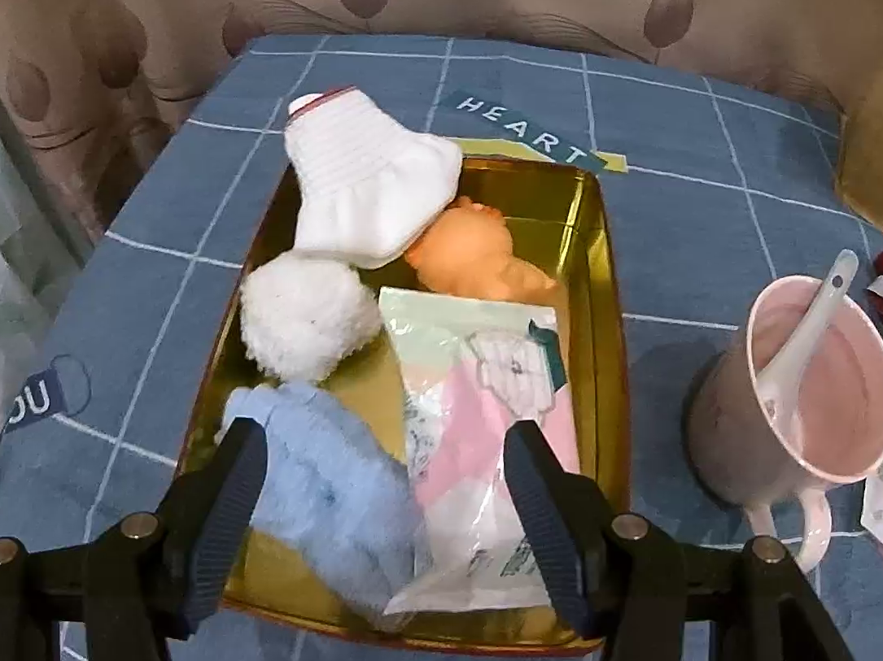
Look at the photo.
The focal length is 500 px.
The real-world distance between the light blue cloth @ (335, 497) and the small orange doll @ (462, 254) is approximately 12.7 centimetres.
The fluffy white ball has a width of 6.4 centimetres.
The z-distance from the camera to the light blue cloth @ (335, 497) is 18.8 centimetres.
From the look of it, the fluffy white ball is 22.7 centimetres from the camera.
The pink cup has a depth from the camera of 15.9 centimetres.
